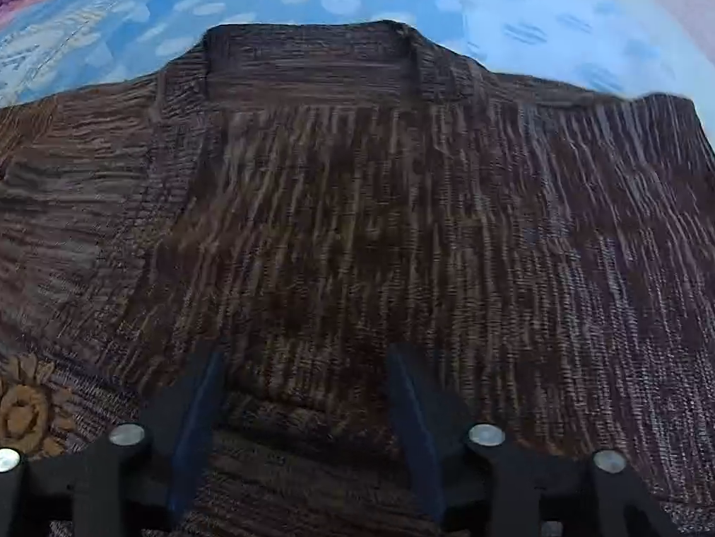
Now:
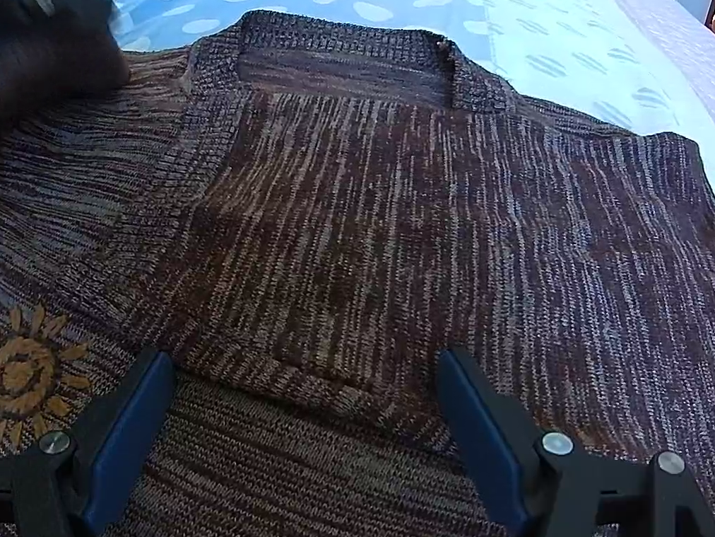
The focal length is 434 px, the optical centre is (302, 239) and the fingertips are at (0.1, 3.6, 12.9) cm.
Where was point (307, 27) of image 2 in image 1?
[270, 35]
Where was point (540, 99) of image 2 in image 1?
[516, 74]
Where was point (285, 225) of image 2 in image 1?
[240, 252]
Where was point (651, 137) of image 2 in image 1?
[637, 101]
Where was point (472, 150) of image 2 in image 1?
[436, 145]
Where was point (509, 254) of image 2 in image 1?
[472, 256]
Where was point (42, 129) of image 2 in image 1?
[26, 179]
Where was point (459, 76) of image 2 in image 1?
[422, 65]
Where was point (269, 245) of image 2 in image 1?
[225, 274]
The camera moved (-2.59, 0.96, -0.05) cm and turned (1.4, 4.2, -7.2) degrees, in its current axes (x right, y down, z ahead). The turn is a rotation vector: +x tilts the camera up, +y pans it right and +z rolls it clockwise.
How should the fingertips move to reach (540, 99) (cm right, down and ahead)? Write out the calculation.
Same point in image 1: (516, 74)
Lens distortion: too large to triangulate
Depth by eye ≈ 20.2 cm
Right of the camera ≈ 12.9 cm
Down from the camera ≈ -7.6 cm
Offset = (right, down, depth) - fingertips = (12.9, -7.6, 20.2) - (0.1, 3.6, 12.9) = (12.8, -11.2, 7.3) cm
If I closed now, would that point be between the fingertips? no
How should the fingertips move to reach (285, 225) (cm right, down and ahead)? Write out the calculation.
Same point in image 1: (240, 252)
Lens distortion: small
With the camera's turn undone = (240, 252) rotated by (-1.4, -4.2, 7.2) degrees = (205, 253)
Parallax in x = 205 - 285 = -80 px
Pixels from centre = 205 - 302 = -97 px
Depth = (focal length × move right - pixels from centre × move ahead) / parallax = (434 × (-2.59) - (-97) × (-0.05)) / (-80) = (-1124.06 - 4.85) / (-80) = -1128.91 / (-80) = 14.1 cm
Right of the camera = (x - centre x) × depth / focal length = (285 - 302) × 14.1 / 434 = -0.6 cm
Down from the camera = (y - centre y) × depth / focal length = (225 - 239) × 14.1 / 434 = -0.5 cm
Offset = (right, down, depth) - fingertips = (-0.6, -0.5, 14.1) - (0.1, 3.6, 12.9) = (-0.7, -4.1, 1.2) cm
If I closed now, would that point be between the fingertips? no
